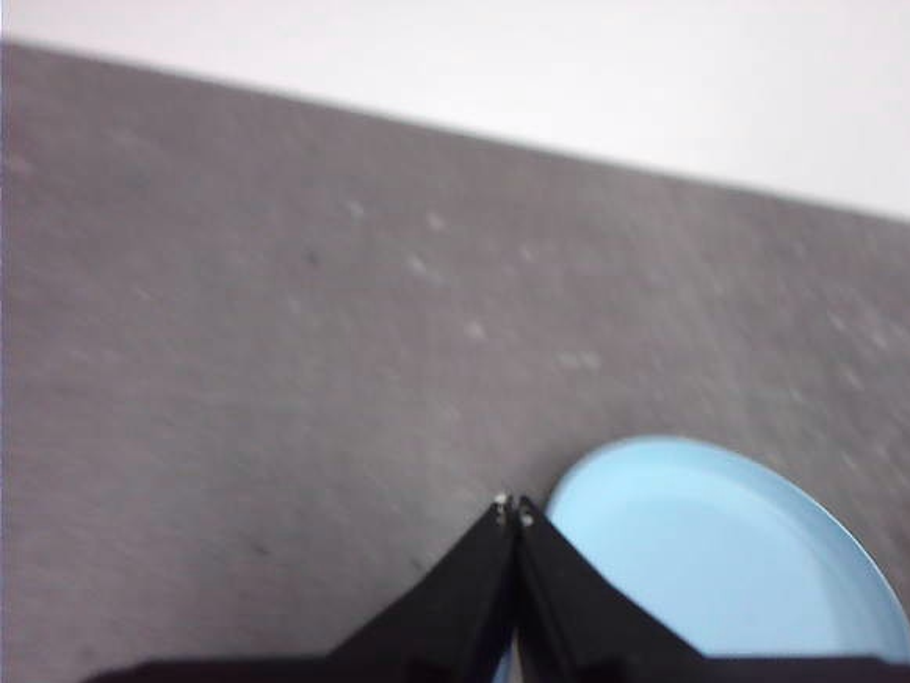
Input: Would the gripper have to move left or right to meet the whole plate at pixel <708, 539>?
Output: Right
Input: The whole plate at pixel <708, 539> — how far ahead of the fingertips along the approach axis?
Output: 23.8 centimetres
